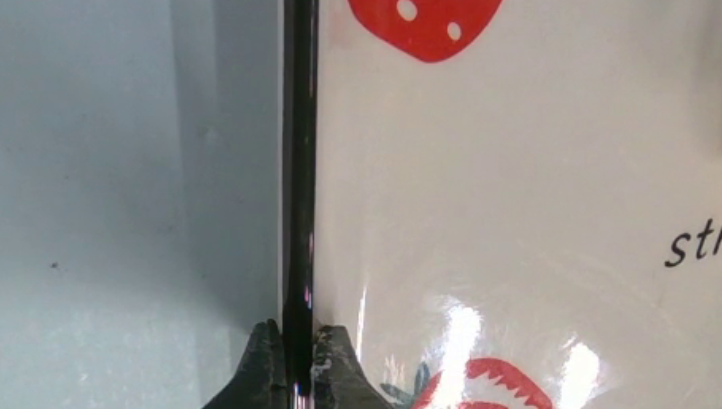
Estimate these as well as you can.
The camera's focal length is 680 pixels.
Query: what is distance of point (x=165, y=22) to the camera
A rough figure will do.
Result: 11 cm from the camera.
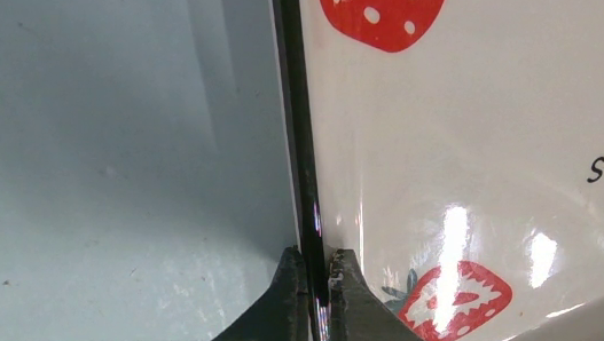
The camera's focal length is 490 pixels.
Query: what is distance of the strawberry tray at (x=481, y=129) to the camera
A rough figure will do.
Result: 15 cm from the camera.
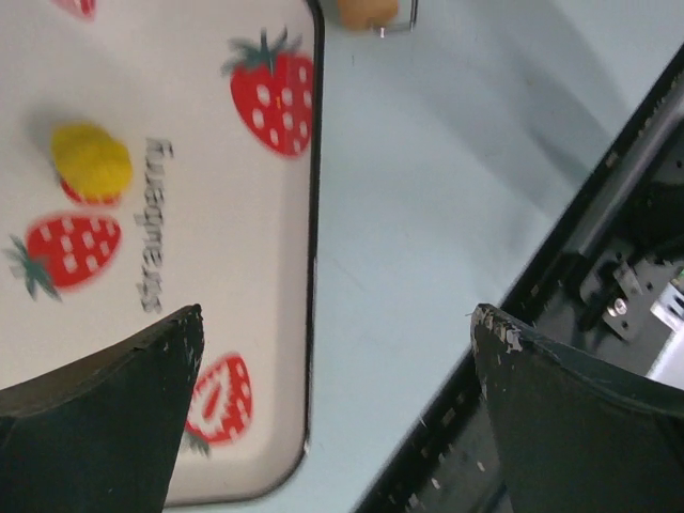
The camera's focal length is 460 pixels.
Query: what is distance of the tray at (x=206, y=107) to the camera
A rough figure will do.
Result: 30 cm from the camera.
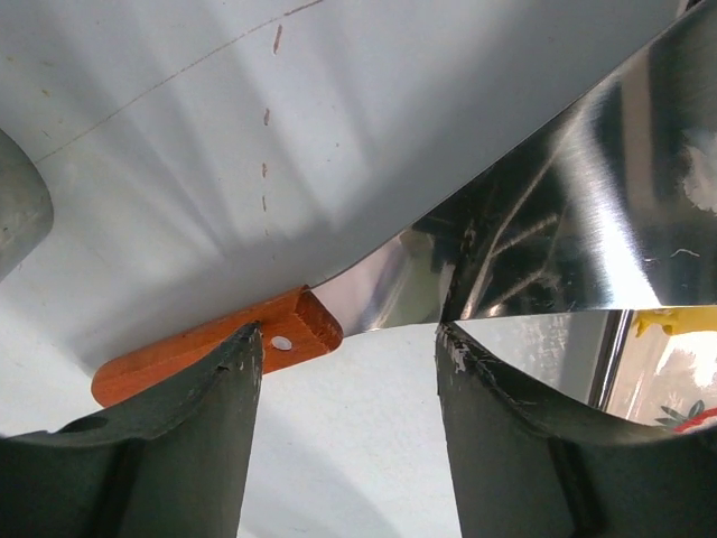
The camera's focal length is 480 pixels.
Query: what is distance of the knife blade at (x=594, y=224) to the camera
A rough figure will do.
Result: 11 cm from the camera.
